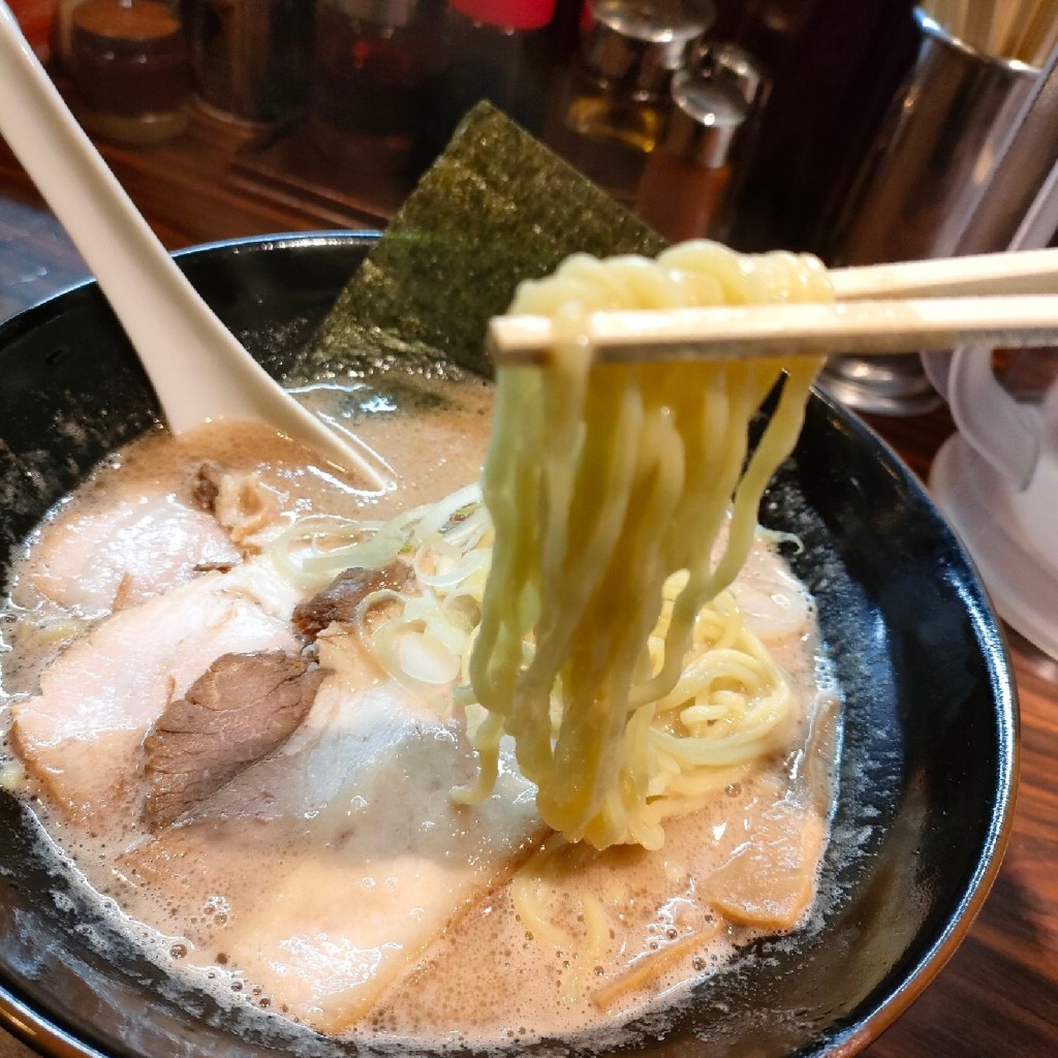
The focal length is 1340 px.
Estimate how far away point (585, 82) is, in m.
0.435
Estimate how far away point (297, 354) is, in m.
0.369
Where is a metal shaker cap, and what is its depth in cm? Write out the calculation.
Pixel: (704, 121)
Opposite edges: (693, 71), (709, 168)
Size in the image = sqrt((709 - 693)**2 + (168 - 71)**2) = 98 px
Actual size ~ 3.0 cm
Depth = focal length * actual size / size in the image = 1340 * 3.0 / 98 = 41.0 cm
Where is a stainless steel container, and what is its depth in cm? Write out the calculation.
Pixel: (925, 189)
Opposite edges: (858, 408), (969, 50)
Size in the image = sqrt((969 - 858)**2 + (408 - 50)**2) = 375 px
Actual size ~ 10.8 cm
Depth = focal length * actual size / size in the image = 1340 * 10.8 / 375 = 38.6 cm
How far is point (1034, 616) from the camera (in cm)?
35.2
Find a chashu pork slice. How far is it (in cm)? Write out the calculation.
Pixel: (338, 850)
Opposite edges: (182, 962), (505, 752)
Size in the image = sqrt((505 - 182)**2 + (962 - 752)**2) = 385 px
Actual size ~ 7.8 cm
Depth = focal length * actual size / size in the image = 1340 * 7.8 / 385 = 27.1 cm
